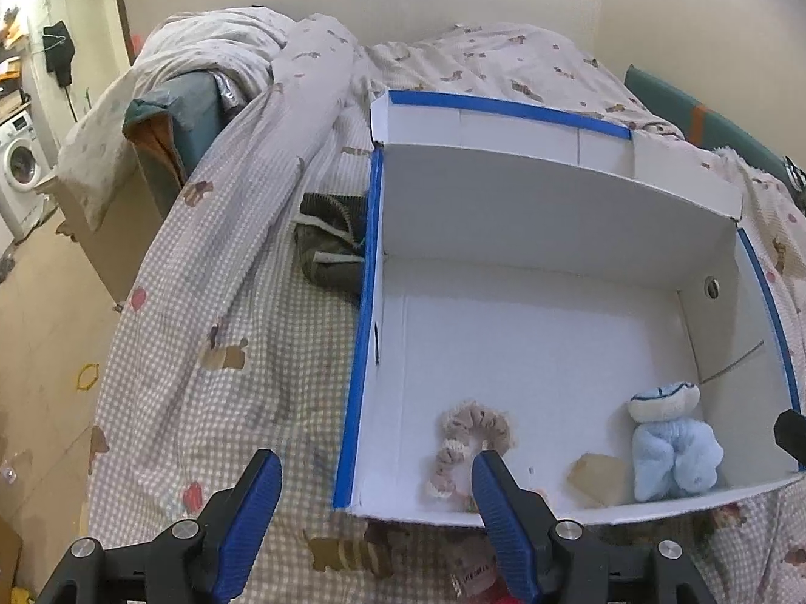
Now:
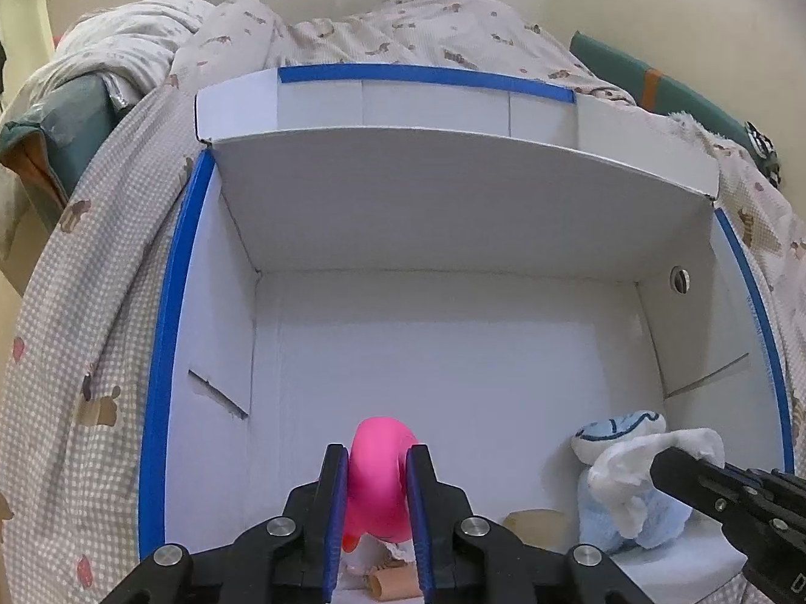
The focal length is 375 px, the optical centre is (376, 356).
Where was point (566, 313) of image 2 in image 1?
[622, 309]
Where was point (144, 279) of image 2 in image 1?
[267, 254]
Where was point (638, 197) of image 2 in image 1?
[678, 217]
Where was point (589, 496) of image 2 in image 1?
[641, 448]
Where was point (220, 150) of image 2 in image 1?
[388, 152]
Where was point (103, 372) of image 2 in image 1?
[229, 326]
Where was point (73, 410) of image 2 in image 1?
[196, 355]
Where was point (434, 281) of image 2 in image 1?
[524, 275]
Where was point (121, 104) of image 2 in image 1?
[231, 102]
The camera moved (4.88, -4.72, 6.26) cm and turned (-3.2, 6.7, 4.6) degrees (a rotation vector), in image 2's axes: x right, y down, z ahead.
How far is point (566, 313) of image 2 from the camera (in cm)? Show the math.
In image 1: (622, 309)
Lens distortion: too large to triangulate
Depth by eye ≈ 26.6 cm
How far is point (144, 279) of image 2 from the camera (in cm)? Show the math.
In image 1: (267, 254)
Lens distortion: too large to triangulate
Depth by eye ≈ 30.1 cm
